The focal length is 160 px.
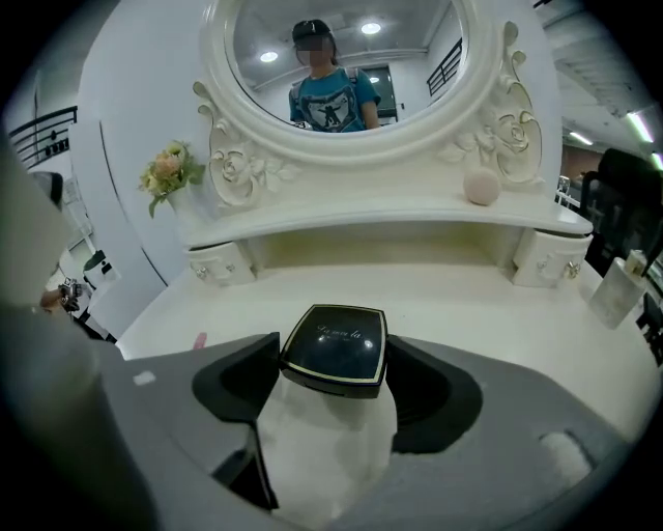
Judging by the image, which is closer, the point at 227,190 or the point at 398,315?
the point at 398,315

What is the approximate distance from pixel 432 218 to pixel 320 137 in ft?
0.661

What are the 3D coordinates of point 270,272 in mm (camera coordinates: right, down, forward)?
(-107, 19, 265)

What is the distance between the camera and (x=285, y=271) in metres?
0.260

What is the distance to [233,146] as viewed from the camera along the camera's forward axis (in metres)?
0.239

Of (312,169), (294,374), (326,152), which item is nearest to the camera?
(294,374)

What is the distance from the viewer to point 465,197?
154 millimetres

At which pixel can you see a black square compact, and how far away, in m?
(339, 358), 0.085 m

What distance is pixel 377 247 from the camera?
26.7 cm

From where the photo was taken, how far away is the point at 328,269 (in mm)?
244

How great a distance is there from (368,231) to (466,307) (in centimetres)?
19.5

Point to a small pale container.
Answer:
(620, 292)

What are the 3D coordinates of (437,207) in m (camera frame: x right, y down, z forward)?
(0.110, -0.056, 0.140)

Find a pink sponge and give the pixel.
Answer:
[481,186]

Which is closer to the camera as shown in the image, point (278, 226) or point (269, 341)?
point (269, 341)

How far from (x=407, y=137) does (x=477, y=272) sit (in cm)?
21.4

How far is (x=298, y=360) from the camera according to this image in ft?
0.291

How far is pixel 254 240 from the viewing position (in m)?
0.243

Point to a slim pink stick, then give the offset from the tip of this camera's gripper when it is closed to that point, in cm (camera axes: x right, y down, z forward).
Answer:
(199, 340), offset (-16.8, 5.2, 5.1)

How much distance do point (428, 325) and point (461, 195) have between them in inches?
6.79

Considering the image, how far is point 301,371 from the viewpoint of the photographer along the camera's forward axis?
83 mm
